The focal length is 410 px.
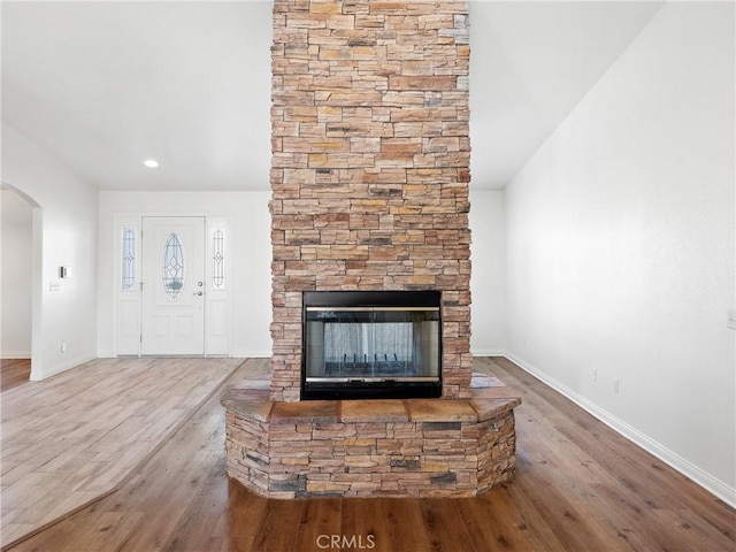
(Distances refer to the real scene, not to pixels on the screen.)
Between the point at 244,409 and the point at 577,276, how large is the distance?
311 cm

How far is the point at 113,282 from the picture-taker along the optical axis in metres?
5.99

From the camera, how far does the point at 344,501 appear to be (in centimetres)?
214

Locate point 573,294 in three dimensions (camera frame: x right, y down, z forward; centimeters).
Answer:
(194, 18, 385)

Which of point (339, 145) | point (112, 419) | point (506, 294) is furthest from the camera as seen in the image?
point (506, 294)

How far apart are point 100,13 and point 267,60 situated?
111cm

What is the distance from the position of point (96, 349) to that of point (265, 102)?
4.53 m

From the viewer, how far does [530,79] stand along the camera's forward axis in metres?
3.39

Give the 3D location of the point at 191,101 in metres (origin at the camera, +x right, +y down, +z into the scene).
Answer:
(-1.63, -1.61, 3.76)

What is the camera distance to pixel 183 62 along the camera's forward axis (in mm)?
3207

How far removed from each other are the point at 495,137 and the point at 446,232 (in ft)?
8.04

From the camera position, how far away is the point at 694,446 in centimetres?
234

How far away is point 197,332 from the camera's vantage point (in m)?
6.06

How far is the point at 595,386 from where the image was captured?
3438 millimetres

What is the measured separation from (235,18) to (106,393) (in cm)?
366

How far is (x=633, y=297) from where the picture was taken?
9.58 feet

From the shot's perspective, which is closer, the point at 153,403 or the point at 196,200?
the point at 153,403

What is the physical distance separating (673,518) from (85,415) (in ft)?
13.6

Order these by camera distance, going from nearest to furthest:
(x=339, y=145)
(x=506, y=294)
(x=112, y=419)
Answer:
(x=339, y=145) → (x=112, y=419) → (x=506, y=294)

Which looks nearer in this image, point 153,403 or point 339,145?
point 339,145

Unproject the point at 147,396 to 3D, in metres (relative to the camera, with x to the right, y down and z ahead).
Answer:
(-2.18, 1.19, 4.02)

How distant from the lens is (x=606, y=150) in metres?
3.24
